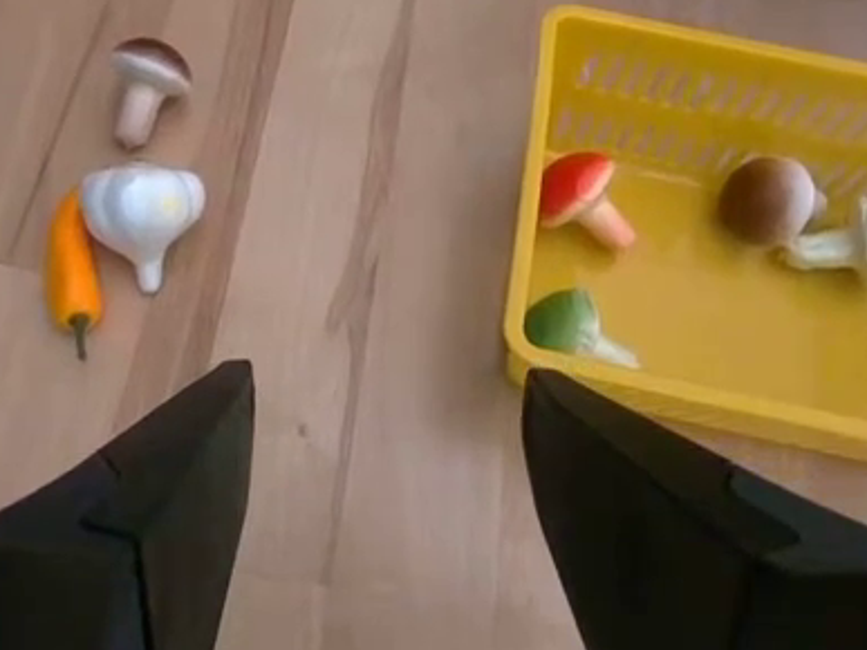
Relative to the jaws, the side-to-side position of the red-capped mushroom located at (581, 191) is 67 mm to the right.
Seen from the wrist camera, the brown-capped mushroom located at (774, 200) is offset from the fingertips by 128 mm to the right.
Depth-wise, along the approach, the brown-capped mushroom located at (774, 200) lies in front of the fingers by 125 mm.
